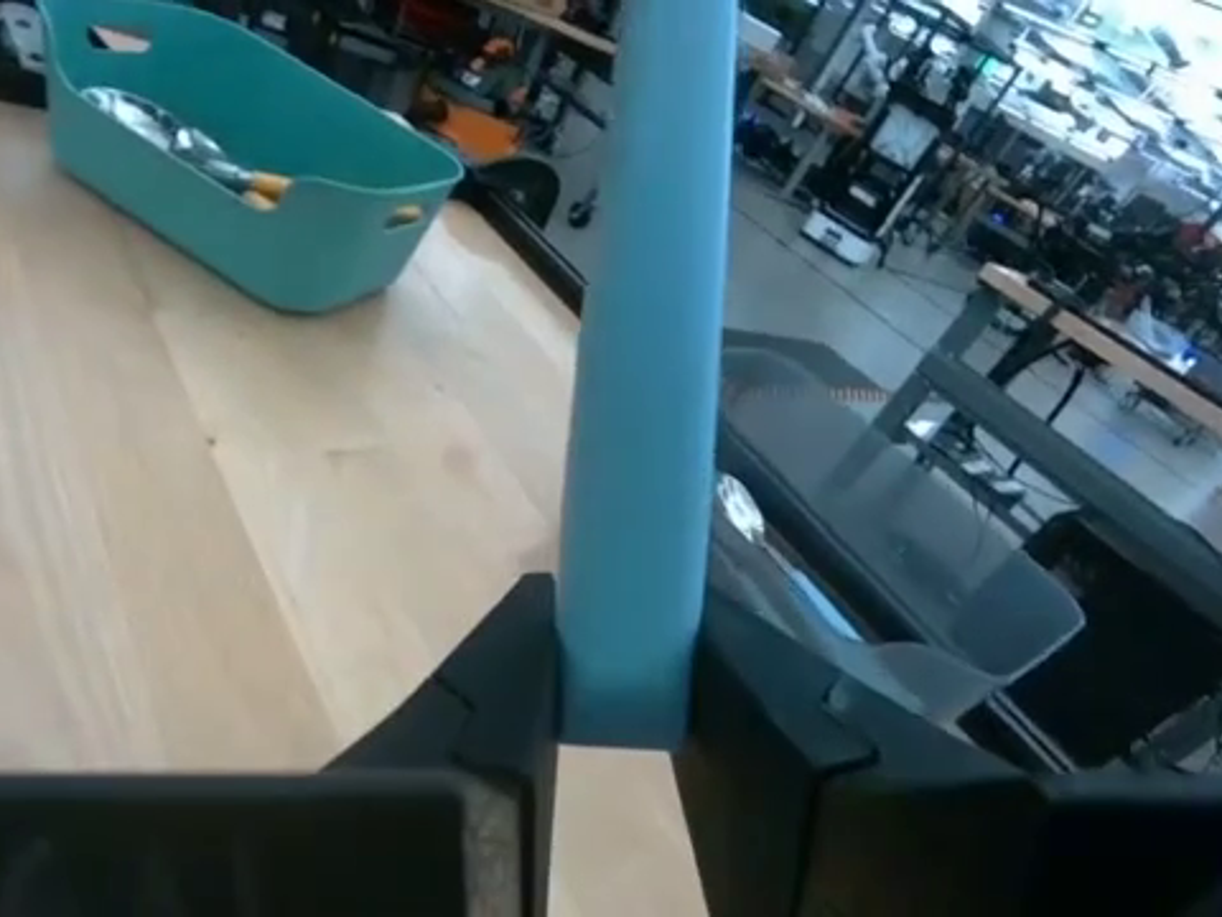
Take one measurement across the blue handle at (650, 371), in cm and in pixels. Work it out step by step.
Real span ~ 1.5 cm
Opposite edges: (575, 364), (720, 379)
Span in pixels = sqrt((720 - 575)**2 + (379 - 364)**2) = 146 px
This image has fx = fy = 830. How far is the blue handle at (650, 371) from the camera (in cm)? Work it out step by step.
Distance from the camera = focal length * real span / span in pixels = 830 * 1.5 / 146 = 8.5 cm
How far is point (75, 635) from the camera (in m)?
0.234
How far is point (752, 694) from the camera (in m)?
0.071
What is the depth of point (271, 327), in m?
0.404
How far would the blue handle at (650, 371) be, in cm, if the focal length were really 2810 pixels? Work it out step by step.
Distance from the camera = focal length * real span / span in pixels = 2810 * 1.5 / 146 = 28.9 cm
